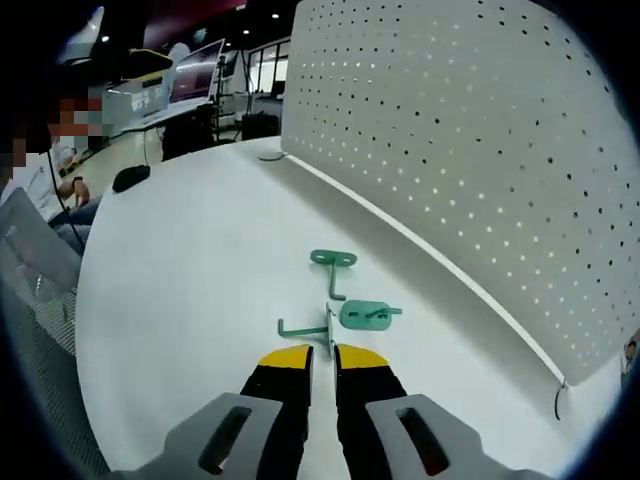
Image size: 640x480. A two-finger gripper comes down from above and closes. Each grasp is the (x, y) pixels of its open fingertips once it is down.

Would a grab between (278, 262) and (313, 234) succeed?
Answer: No

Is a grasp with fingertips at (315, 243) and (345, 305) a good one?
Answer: Yes

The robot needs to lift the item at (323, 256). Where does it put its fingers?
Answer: [[297, 262], [363, 277]]

